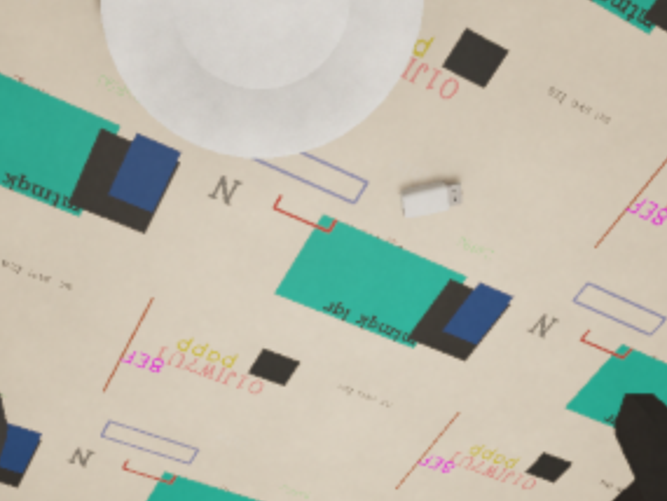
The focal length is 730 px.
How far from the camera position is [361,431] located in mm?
551

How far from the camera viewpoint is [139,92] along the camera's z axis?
0.376m

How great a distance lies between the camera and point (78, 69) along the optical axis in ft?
1.250

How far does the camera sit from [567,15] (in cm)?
40.9

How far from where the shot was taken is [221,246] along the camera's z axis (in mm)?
452

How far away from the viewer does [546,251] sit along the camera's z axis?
49.0cm

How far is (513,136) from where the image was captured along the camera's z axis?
44.3 cm

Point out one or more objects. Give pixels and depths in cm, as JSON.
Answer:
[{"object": "plug", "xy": [429, 197], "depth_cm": 44.4}]
